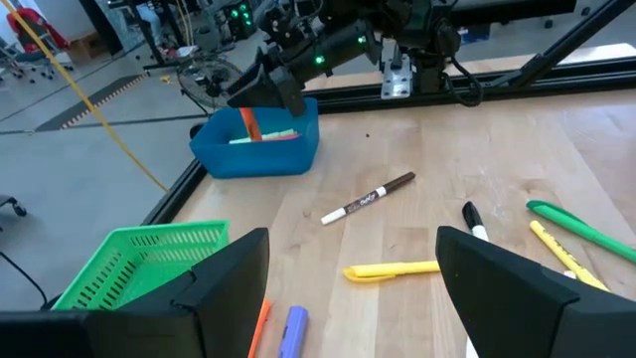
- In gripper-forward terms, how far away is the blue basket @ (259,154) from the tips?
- 34.0 centimetres
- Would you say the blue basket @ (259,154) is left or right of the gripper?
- left
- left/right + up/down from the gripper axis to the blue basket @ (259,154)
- left 9.6 centimetres; down 6.2 centimetres
